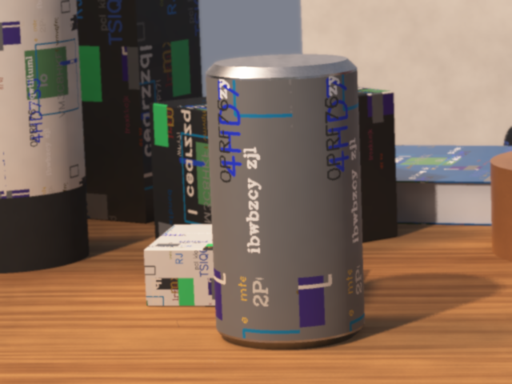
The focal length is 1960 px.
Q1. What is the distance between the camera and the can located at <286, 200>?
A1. 82.7 centimetres

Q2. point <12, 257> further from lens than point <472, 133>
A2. No

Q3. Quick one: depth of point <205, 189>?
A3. 102.7 centimetres

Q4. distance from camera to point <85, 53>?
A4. 116.7 centimetres

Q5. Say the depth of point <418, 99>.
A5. 217.4 centimetres

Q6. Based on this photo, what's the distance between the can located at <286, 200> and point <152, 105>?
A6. 24.9 centimetres

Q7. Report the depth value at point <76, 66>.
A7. 104.8 centimetres

